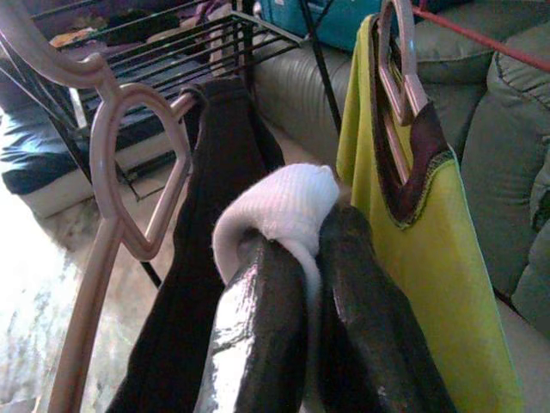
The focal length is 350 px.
1. Judge whether the surface at (84, 356) lies more than 20 cm away from the camera.
No.
2. Judge whether the surface at (122, 92) lies more than 6.5 cm away from the camera.
Yes.
3. Judge whether the white cloth @ (284, 202) lies more than 6 cm away from the camera.
Yes.
4. Judge whether the surface at (483, 80) lies more than 100 cm away from the camera.
No.
5. Judge whether the surface at (303, 200) lies more than 4.9 cm away from the camera.
Yes.
6. Judge whether the surface at (536, 243) lies more than 30 cm away from the camera.
Yes.
7. Pick the farther one: the surface at (368, 270) or the surface at (474, 110). Answer in a sentence.
In terms of distance to the camera, between the surface at (368, 270) and the surface at (474, 110) the larger belongs to the surface at (474, 110).
8. Distance from the surface at (303, 200) to the white cloth @ (284, 202)? Answer in a sentence.
The direct distance between the white cloth @ (284, 202) and the surface at (303, 200) works out to 0.5 cm.
